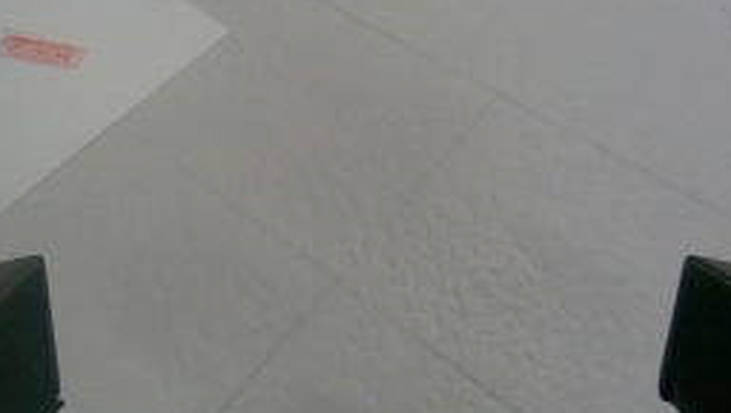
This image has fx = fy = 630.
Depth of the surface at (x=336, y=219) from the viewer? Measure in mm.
approx. 198 millimeters
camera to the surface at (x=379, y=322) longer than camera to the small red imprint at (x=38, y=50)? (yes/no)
no
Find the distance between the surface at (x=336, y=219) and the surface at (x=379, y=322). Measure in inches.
approx. 1.4 inches
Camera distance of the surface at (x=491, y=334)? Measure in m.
approx. 0.180 meters
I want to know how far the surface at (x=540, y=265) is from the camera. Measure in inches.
approx. 7.6 inches
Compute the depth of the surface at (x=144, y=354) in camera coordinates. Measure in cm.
approx. 17.2 centimeters
